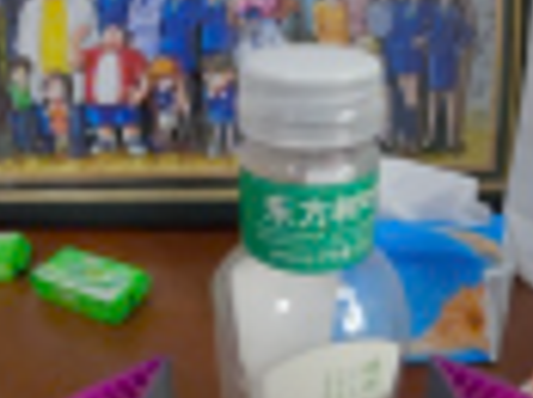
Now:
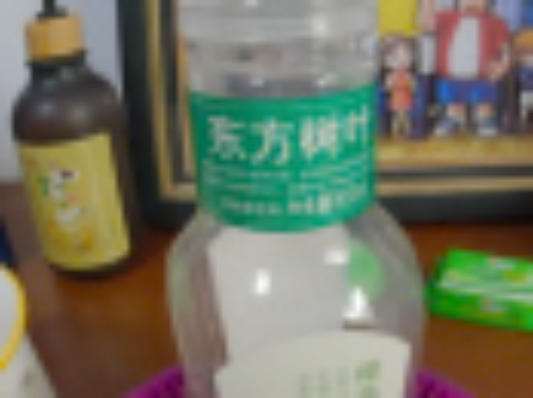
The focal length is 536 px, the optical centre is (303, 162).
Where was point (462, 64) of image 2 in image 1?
[106, 92]
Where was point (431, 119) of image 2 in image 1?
[88, 139]
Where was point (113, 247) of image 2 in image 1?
out of view
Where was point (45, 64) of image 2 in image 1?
out of view
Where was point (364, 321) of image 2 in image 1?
moved
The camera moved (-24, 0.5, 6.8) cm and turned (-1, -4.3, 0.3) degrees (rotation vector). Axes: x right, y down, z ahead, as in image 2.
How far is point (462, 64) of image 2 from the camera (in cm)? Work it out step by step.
Match in image 1: (106, 92)
Lens distortion: too large to triangulate
Depth ~ 35.9 cm
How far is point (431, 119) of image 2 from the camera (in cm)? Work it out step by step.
Match in image 1: (88, 139)
Lens distortion: too large to triangulate
Depth ~ 37.0 cm
